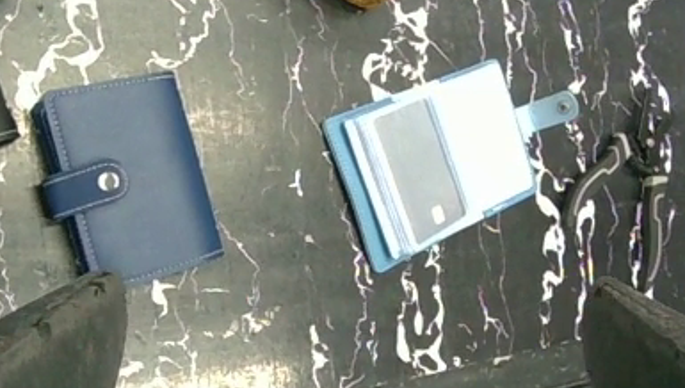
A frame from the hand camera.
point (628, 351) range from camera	123 millimetres
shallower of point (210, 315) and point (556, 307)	point (210, 315)
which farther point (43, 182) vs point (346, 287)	point (346, 287)
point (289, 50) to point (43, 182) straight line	171 millimetres
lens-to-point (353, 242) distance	490 millimetres
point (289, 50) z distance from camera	478 millimetres
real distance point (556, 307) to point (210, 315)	280 millimetres
